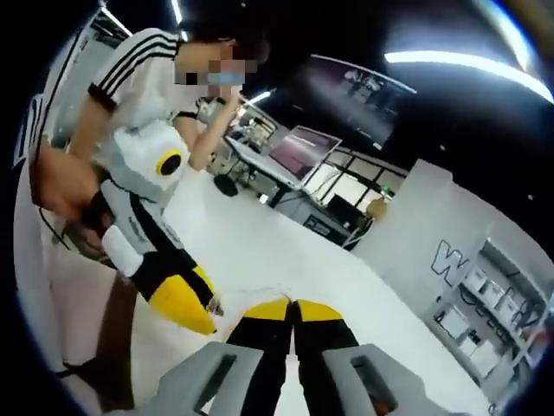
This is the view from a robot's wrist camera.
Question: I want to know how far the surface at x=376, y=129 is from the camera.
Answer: Approximately 55.7 cm.

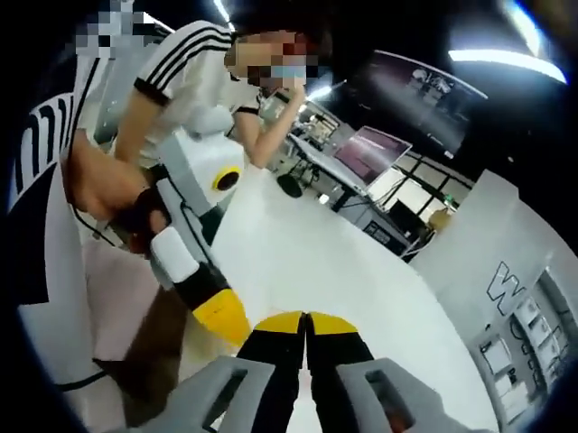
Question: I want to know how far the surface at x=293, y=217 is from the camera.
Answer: Approximately 42.5 cm.

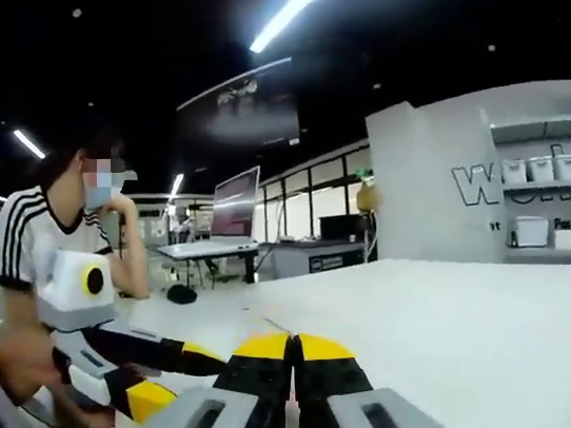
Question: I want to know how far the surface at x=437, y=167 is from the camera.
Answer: Approximately 222.3 cm.

